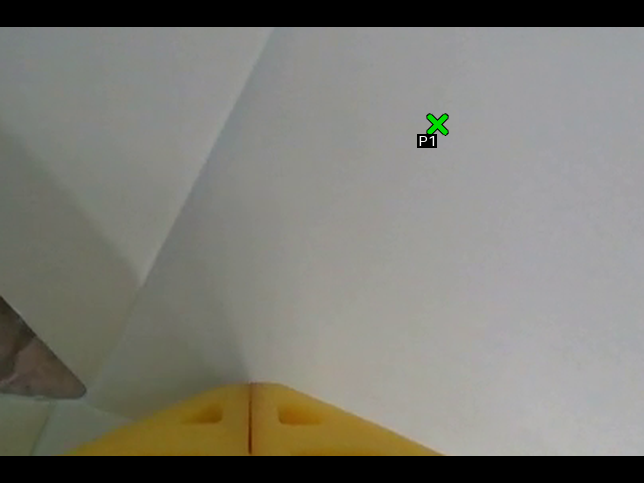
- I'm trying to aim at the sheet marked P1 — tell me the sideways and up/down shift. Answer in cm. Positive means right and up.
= [+3.2, +3.6]
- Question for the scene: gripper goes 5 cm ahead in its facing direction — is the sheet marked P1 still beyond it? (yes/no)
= No
